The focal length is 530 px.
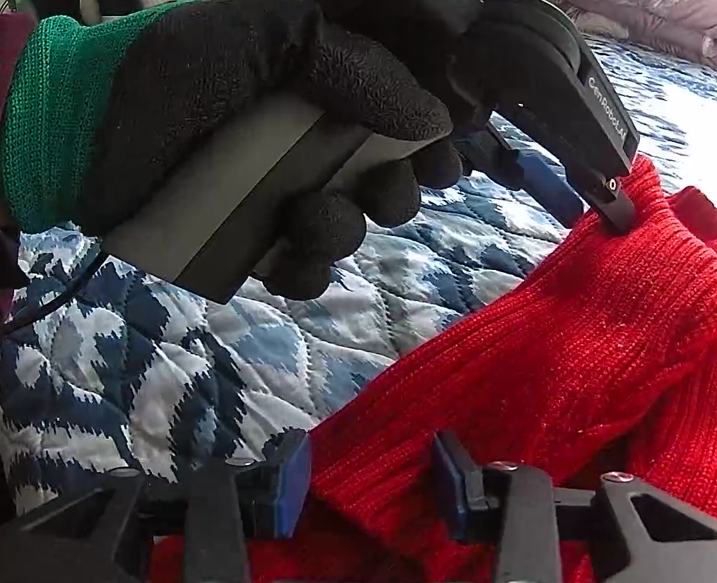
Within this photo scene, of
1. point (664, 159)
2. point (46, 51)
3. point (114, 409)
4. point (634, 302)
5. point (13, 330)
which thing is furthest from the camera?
point (664, 159)

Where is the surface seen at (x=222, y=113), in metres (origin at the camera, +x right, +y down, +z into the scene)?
(-0.037, -0.049, 0.136)

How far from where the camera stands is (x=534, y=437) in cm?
16.2

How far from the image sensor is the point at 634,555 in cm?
6.0

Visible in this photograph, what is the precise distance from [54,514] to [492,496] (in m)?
0.080

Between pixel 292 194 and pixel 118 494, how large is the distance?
101 mm

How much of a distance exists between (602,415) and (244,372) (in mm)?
158

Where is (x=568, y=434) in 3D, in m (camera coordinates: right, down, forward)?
(0.071, 0.048, 0.163)

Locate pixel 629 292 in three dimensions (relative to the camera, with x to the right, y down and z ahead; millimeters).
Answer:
(109, -1, 193)

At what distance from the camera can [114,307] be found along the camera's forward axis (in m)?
0.282

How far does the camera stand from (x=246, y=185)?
146mm

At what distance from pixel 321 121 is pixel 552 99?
78mm

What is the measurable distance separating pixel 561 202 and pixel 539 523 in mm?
200

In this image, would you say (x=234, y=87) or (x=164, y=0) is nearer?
(x=234, y=87)

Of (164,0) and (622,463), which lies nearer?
(622,463)

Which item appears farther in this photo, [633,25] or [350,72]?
[633,25]

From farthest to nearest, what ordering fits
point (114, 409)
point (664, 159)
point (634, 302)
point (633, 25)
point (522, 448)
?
1. point (633, 25)
2. point (664, 159)
3. point (114, 409)
4. point (634, 302)
5. point (522, 448)

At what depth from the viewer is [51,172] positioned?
136mm

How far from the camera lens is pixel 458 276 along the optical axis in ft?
0.968

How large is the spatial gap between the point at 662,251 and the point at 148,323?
0.257 meters

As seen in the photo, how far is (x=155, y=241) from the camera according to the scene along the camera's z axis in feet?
0.476

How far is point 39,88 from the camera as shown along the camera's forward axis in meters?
0.127

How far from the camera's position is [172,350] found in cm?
25.4
